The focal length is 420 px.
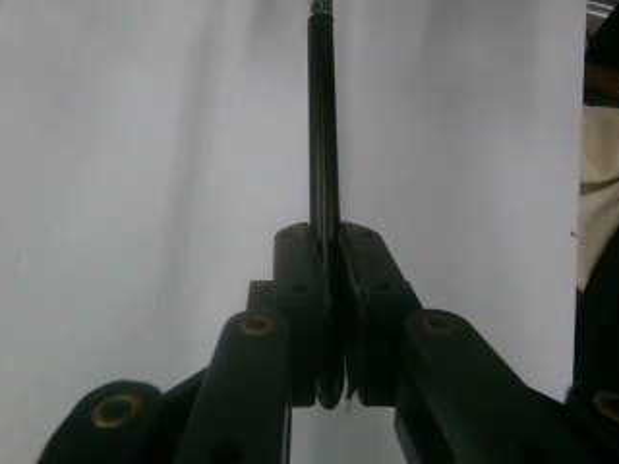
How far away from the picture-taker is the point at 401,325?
3.11 inches

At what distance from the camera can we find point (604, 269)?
0.833 feet

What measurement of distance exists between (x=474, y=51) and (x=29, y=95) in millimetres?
207

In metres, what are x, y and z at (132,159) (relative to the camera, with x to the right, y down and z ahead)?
(-0.074, -0.030, 0.170)

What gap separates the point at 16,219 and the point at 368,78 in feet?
0.532

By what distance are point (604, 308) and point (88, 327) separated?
0.869 feet

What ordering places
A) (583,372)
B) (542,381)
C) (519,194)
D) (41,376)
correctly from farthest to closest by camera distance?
(583,372) → (519,194) → (542,381) → (41,376)

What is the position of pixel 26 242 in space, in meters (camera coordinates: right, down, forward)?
(-0.109, 0.004, 0.154)

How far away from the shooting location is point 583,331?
0.802 feet

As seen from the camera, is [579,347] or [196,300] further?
[579,347]

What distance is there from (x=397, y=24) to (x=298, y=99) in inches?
2.68

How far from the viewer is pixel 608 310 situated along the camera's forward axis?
24.3cm

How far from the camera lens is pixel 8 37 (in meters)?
0.176

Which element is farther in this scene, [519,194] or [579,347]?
[579,347]

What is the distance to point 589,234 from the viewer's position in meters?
0.266

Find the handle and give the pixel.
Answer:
(322,145)

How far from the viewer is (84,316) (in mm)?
150

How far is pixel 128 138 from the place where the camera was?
0.565ft
